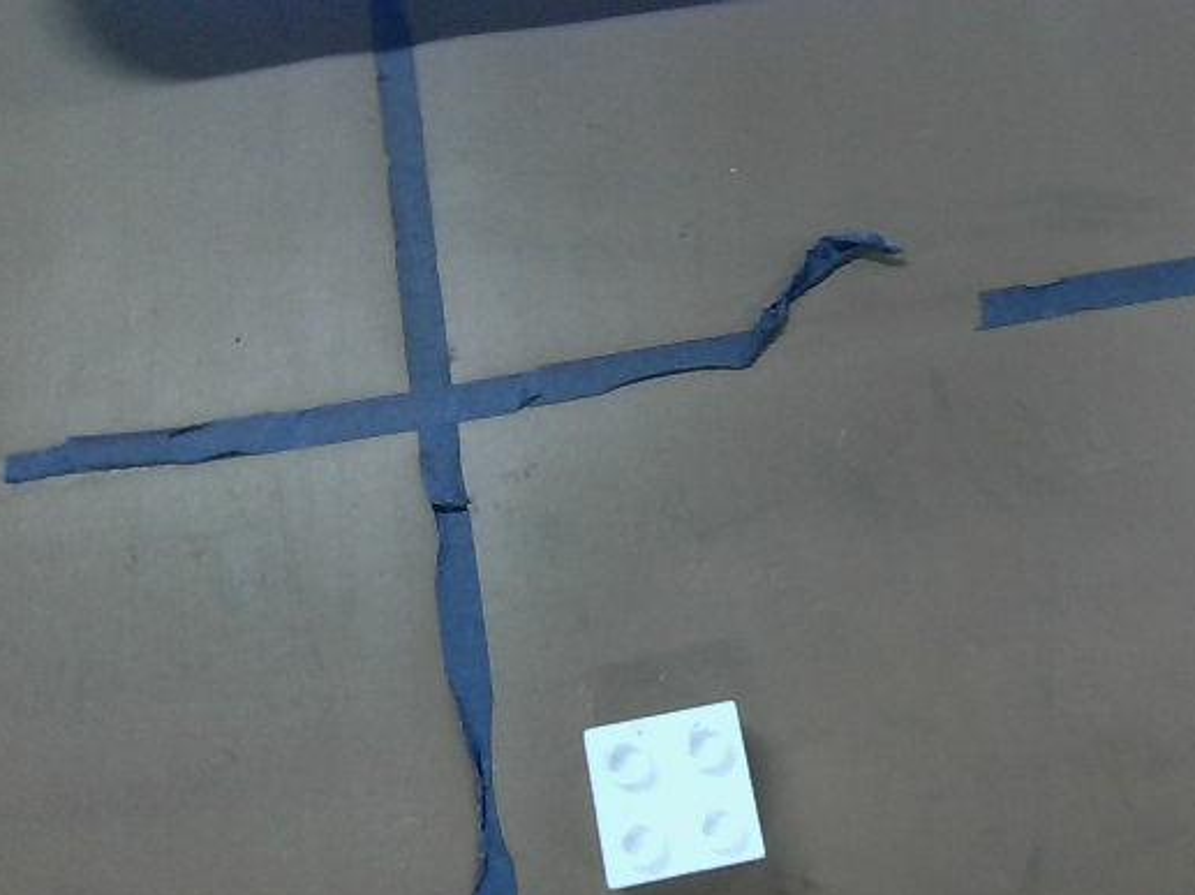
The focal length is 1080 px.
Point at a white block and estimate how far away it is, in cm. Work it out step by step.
Position in the image: (671, 775)
Edge pixels: (656, 717), (687, 873)
Apparent size = √((687 − 656)² + (873 − 717)²) = 159 px
Real size ≈ 3.1 cm
Depth = focal length × real size ÷ apparent size = 1080 × 3.1 ÷ 159 = 21.1 cm
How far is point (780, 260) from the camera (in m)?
0.268
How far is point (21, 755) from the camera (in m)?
0.236
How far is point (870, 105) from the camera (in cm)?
28.0
